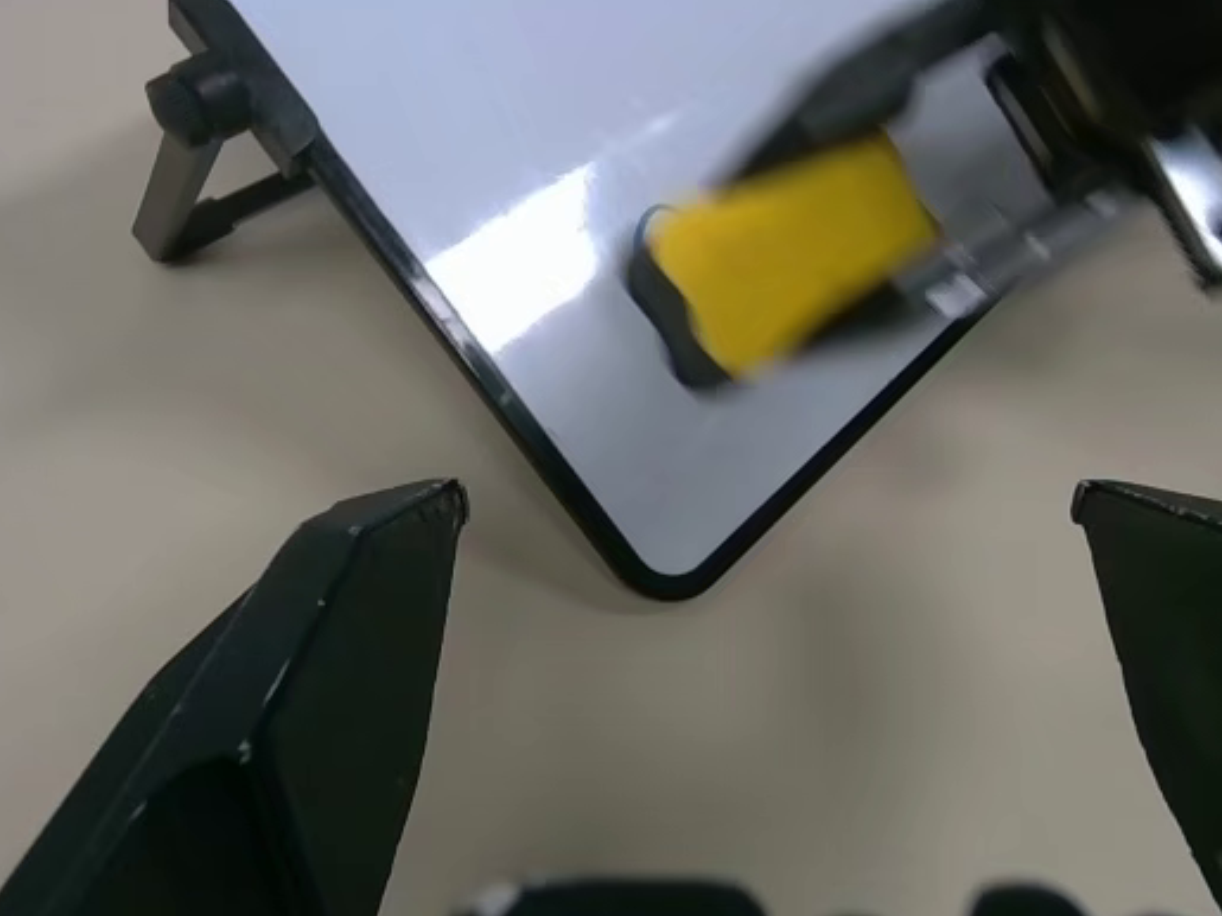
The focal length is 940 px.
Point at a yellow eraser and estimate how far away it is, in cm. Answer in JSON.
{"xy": [762, 262], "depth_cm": 17.7}
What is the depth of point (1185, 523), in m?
0.083
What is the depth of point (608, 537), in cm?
17.3
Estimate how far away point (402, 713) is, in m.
0.083
